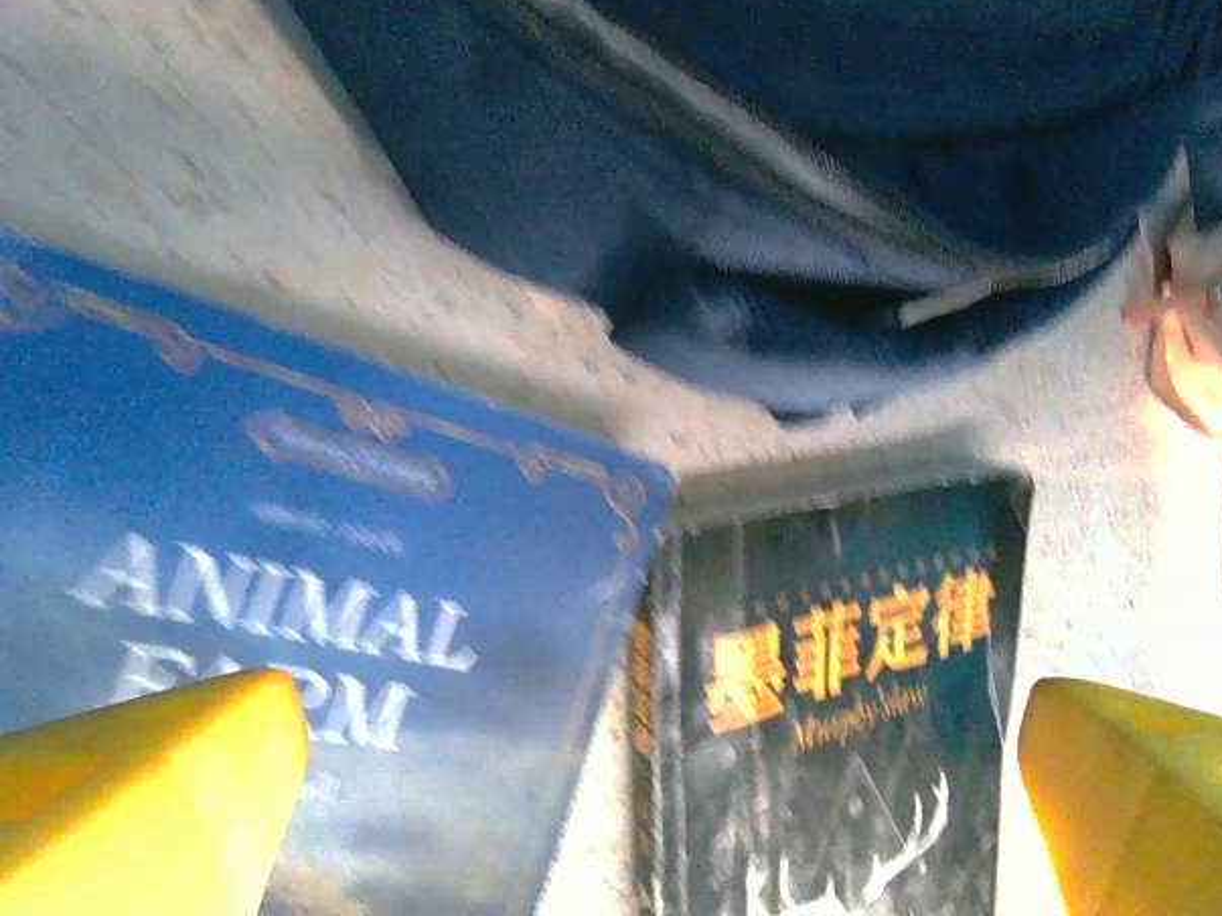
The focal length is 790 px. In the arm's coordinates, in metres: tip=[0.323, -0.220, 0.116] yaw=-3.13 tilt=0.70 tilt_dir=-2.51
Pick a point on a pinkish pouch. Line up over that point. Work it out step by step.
Pinkish pouch: at (1212, 351)
Going straight down, the gripper lands at: (426, 561)
Error right in the image ≈ 0.328 m
Error up in the image ≈ 0.044 m
Image right, in the arm's axes = (cos(yaw), sin(yaw)) = (cos(-3.13), sin(-3.13)) = (-1.000, -0.012)
Image up, in the arm's axes = (-sin(yaw), cos(yaw)) = (0.012, -1.000)
Move = error right × image right + error up × image up = 0.328 × (-1.000, -0.012) + 0.044 × (0.012, -1.000) = (-0.327, -0.048) m
New position = tip + move = (0.323, -0.220) + (-0.327, -0.048) = (-0.004, -0.268) m
Distance to move = √((-0.327)² + (-0.048)²) = 0.331 m
Lined up already (within 0.02 m)? 0.331 ≥ 0.02, so no
